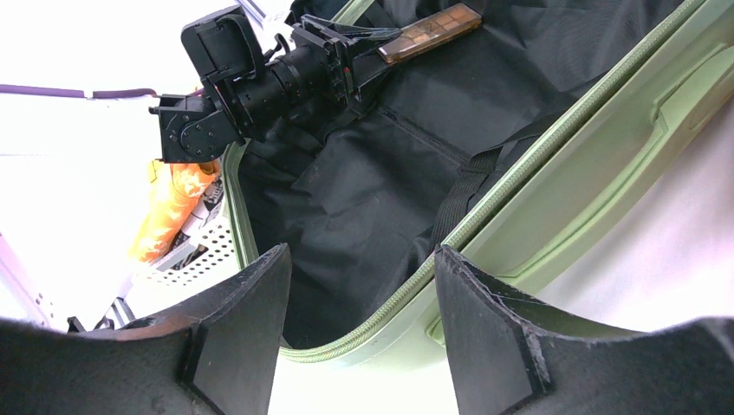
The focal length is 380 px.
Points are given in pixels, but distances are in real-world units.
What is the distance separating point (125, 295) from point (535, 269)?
87.3cm

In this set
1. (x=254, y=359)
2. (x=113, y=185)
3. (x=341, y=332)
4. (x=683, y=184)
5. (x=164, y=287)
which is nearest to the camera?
(x=254, y=359)

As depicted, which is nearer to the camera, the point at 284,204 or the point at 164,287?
the point at 284,204

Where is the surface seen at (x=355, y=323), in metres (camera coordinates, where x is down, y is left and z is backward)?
(0.096, 0.009, -0.308)

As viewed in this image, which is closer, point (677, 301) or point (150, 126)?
point (677, 301)

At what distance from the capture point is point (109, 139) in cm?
36.9

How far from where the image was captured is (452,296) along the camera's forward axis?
0.12 meters

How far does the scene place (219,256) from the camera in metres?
0.53

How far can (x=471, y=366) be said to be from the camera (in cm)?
9.6

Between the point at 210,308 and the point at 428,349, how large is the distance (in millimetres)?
167

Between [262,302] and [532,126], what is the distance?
285 millimetres

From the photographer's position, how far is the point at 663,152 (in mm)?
190

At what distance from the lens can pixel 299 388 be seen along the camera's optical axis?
35.5cm

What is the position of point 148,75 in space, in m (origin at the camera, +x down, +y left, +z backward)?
(-0.280, 0.463, -0.788)

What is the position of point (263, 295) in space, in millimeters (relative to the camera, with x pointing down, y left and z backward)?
(25, 29, -106)

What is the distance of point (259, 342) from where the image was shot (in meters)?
0.10

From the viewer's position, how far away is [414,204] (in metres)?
0.35

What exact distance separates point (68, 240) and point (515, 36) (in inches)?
33.79

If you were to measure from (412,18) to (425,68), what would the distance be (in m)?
0.08

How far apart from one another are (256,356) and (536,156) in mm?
154

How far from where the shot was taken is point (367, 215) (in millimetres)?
379

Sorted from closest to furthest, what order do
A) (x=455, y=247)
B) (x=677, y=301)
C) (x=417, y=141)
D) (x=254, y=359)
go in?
(x=254, y=359)
(x=455, y=247)
(x=677, y=301)
(x=417, y=141)

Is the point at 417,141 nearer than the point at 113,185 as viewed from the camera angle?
Yes
